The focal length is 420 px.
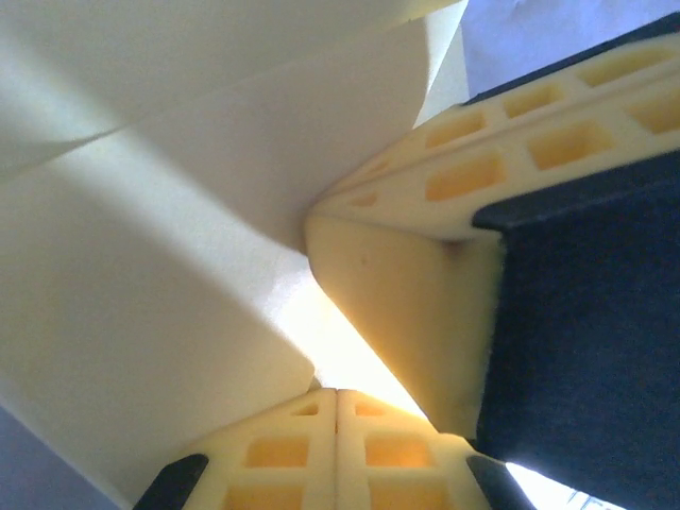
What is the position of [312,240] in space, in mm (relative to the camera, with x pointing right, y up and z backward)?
(-3, 3, -70)

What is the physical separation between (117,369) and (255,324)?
0.075ft

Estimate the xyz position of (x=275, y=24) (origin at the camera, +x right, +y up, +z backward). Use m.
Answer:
(-0.008, 0.035, -0.062)

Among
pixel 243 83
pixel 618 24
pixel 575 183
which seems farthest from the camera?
pixel 618 24

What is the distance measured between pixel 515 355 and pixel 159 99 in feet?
0.179

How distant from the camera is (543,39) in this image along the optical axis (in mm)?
100

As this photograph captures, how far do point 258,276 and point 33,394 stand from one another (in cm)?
3.6

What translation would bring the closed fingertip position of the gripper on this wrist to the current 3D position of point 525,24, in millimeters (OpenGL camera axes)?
(43, 87, 0)

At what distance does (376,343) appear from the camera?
64 millimetres

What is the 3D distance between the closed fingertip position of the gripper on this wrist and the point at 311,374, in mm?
13

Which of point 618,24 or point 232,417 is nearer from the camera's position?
point 232,417

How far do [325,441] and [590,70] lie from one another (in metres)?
0.071

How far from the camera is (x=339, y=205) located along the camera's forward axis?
0.212 ft

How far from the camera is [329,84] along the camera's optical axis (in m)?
0.069

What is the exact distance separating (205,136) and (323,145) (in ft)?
0.066

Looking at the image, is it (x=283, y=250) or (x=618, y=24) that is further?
(x=618, y=24)

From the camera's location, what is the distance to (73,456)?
0.062 m

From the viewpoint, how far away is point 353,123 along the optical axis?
0.242ft

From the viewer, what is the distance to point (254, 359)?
7.7cm

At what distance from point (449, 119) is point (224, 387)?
6.3 centimetres

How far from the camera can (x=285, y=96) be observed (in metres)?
0.065

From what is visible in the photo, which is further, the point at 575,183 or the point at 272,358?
the point at 272,358

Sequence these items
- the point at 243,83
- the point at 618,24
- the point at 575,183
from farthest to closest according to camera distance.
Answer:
1. the point at 618,24
2. the point at 243,83
3. the point at 575,183

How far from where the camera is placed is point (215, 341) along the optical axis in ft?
0.234

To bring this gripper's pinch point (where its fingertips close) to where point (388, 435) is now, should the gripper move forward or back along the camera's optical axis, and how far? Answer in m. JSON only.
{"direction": "back", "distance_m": 0.022}

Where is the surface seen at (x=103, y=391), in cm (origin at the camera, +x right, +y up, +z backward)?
(-3.5, -2.0, -6.2)

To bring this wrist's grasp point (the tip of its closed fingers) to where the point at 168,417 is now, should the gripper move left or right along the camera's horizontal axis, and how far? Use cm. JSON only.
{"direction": "left", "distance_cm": 2.9}
